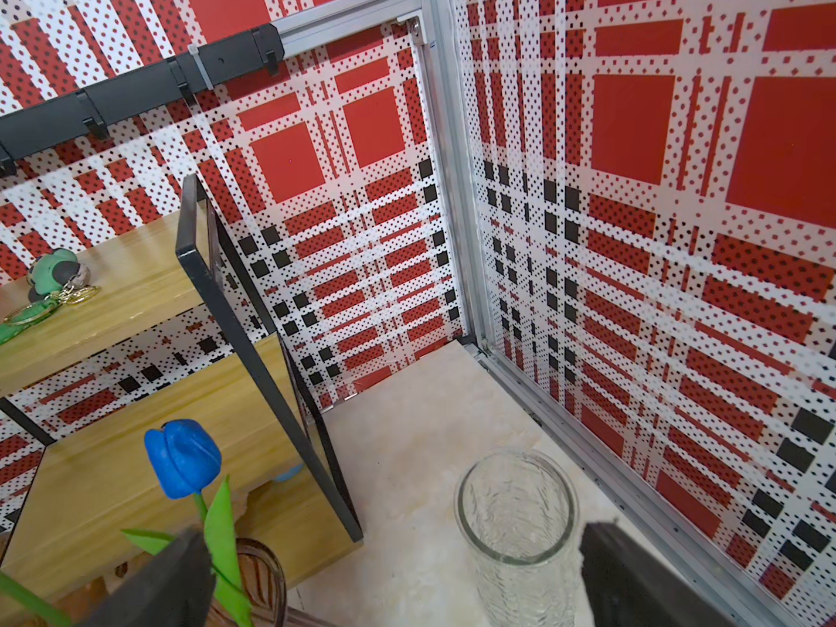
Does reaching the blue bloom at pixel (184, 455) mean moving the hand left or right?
Left
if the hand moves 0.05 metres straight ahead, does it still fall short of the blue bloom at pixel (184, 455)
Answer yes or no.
Yes
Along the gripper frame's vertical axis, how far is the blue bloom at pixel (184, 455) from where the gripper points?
0.068 metres down
